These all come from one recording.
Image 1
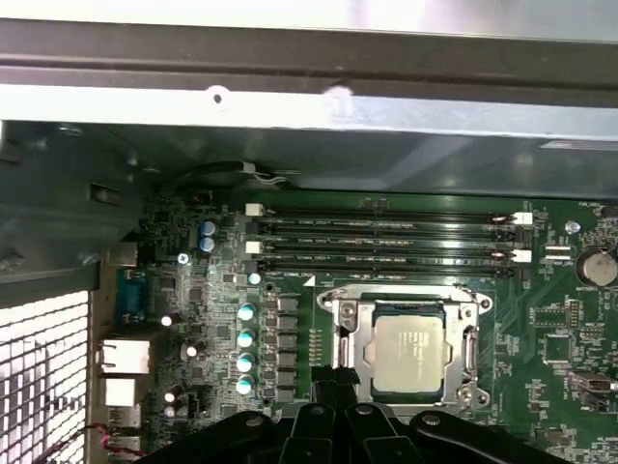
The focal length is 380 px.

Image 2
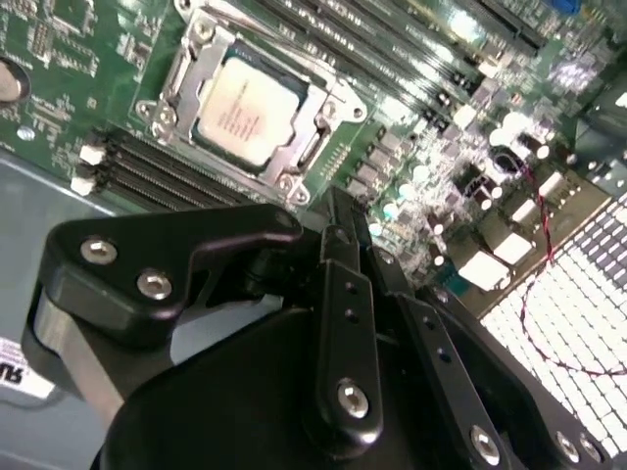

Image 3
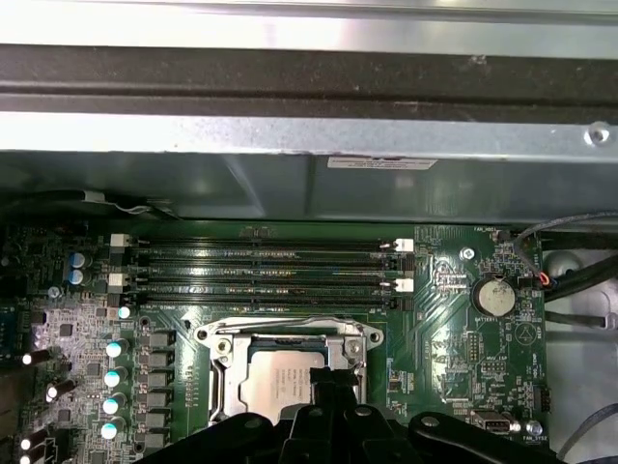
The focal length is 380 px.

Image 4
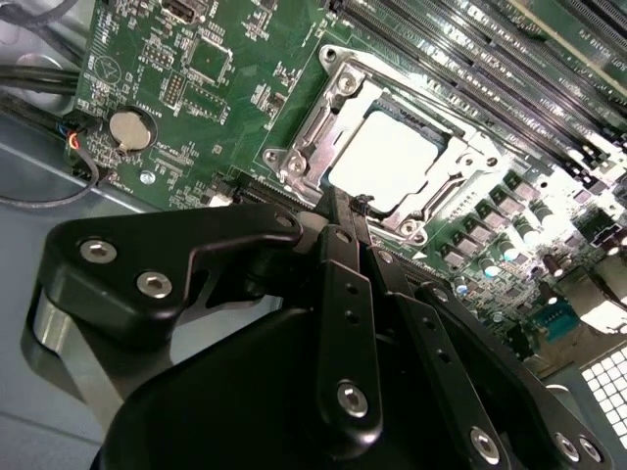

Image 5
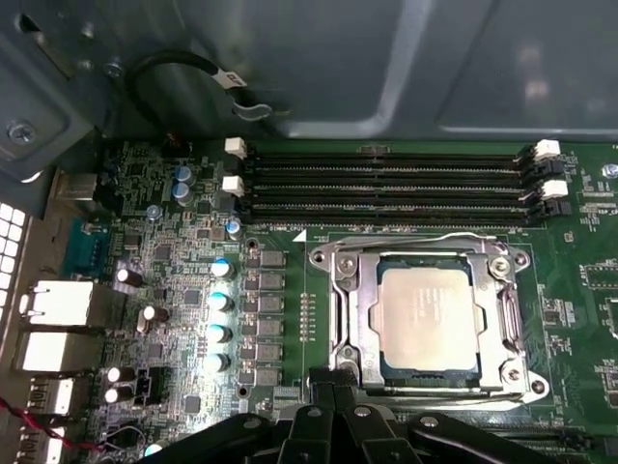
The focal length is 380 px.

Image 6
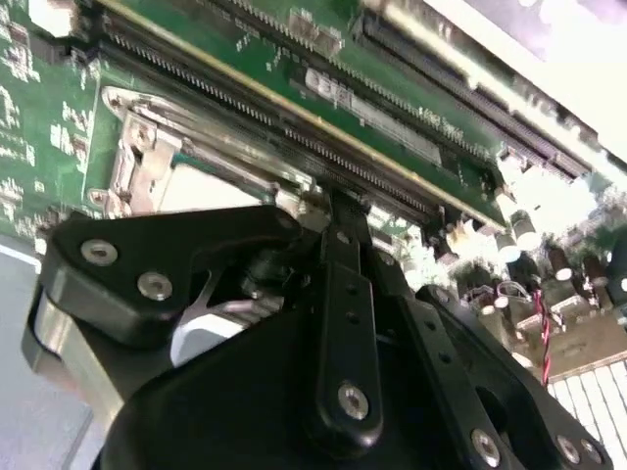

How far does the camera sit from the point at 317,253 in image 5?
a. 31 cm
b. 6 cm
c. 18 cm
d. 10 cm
c
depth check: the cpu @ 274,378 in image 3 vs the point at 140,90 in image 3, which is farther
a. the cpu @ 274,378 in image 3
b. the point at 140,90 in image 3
a
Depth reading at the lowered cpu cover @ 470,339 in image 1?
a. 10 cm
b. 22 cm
b
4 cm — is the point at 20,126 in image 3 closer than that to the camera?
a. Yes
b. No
b
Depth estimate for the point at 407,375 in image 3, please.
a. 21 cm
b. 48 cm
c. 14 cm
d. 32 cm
a
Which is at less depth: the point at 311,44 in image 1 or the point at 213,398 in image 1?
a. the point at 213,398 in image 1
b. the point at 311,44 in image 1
b
